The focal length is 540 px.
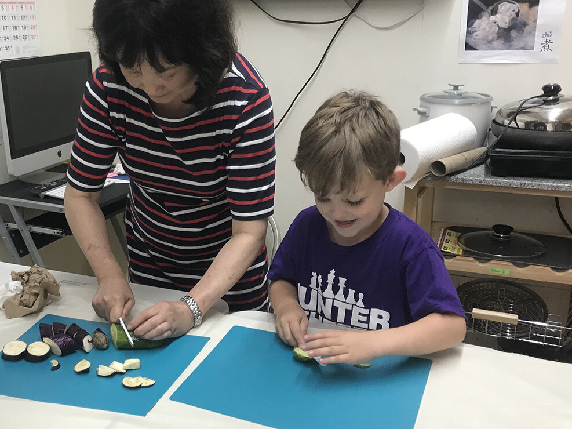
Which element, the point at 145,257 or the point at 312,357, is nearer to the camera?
the point at 312,357

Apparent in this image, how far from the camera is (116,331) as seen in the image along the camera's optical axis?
95 cm

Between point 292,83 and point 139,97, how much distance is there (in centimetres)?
130

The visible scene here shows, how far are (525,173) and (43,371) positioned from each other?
145 centimetres

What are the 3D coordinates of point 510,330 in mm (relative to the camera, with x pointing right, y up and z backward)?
(683, -354, -1652)

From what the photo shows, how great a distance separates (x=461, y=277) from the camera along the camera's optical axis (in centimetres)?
216

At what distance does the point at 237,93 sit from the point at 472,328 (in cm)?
112

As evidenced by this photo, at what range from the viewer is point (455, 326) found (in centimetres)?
90

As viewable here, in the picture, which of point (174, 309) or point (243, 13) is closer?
point (174, 309)

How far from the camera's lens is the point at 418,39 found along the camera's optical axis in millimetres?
2054

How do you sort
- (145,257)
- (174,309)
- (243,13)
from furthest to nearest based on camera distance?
(243,13)
(145,257)
(174,309)

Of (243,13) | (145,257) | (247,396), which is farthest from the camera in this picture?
(243,13)

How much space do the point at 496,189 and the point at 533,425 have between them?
3.55 ft

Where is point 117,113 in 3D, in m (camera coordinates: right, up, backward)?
(-0.34, 0.20, -1.08)

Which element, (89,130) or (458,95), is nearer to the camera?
(89,130)

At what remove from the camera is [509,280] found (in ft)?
6.49

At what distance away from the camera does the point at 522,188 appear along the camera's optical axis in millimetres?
1657

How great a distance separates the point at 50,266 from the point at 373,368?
188 cm

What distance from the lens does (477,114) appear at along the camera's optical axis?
1.85 meters

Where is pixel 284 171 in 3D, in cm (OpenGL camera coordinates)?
(-1, 19, -243)

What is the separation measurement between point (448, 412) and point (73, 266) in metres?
2.09

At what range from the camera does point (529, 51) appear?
1924mm

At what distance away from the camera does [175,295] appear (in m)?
1.14
